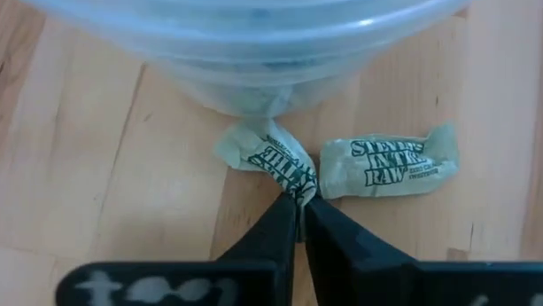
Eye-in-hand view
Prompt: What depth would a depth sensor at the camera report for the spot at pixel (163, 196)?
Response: 10.5 cm

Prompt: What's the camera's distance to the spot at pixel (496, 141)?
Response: 11.2 cm

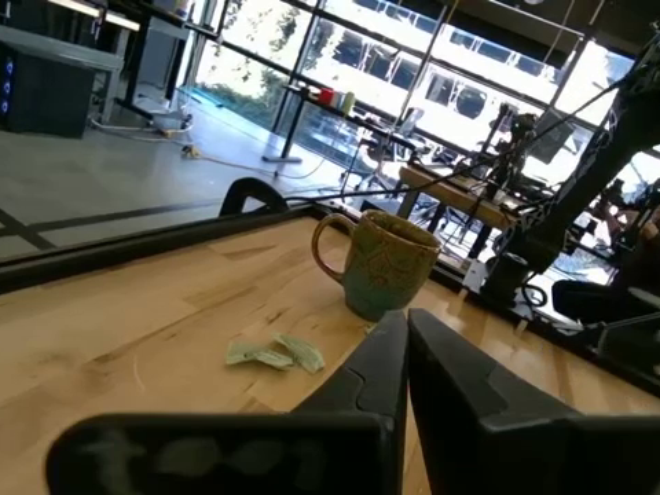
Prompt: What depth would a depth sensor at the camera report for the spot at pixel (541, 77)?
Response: 394.0 cm

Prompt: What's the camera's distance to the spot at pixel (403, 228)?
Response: 55.8 cm

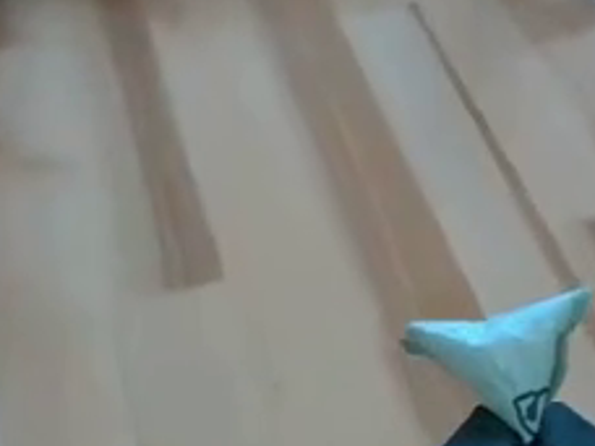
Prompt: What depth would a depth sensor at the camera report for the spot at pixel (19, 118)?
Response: 39.8 cm

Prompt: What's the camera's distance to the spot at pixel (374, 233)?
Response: 35.1 cm

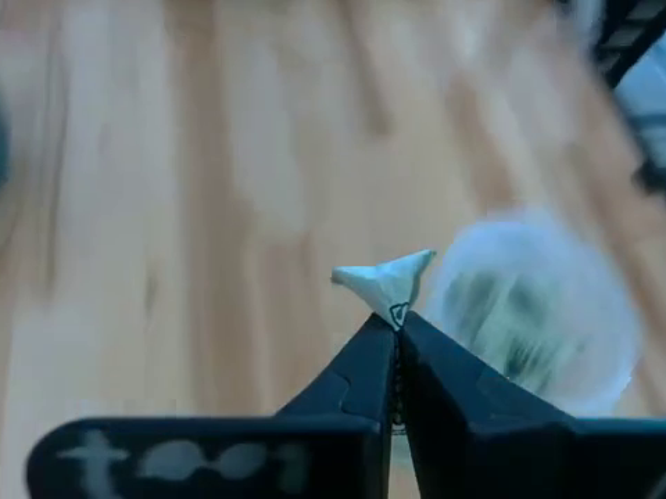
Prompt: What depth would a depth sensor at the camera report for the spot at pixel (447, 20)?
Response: 43.9 cm

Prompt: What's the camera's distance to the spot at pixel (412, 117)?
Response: 37.4 cm

